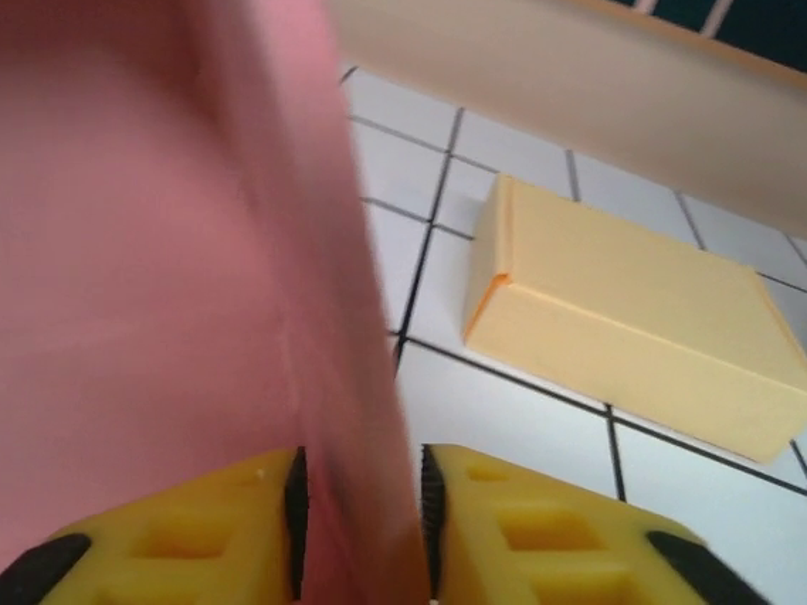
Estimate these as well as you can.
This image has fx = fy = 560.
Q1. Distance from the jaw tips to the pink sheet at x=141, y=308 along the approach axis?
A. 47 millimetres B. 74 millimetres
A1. A

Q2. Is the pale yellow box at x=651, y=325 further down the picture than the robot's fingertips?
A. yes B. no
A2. B

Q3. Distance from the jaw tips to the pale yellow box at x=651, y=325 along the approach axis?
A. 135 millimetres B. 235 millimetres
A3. A

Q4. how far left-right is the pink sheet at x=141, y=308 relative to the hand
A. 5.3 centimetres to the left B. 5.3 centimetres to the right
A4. A

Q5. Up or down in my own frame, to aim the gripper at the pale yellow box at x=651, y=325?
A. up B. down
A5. B

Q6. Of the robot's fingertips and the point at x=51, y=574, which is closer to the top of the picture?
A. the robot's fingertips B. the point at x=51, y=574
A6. A

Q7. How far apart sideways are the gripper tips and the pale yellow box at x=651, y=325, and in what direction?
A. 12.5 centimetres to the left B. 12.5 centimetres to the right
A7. B

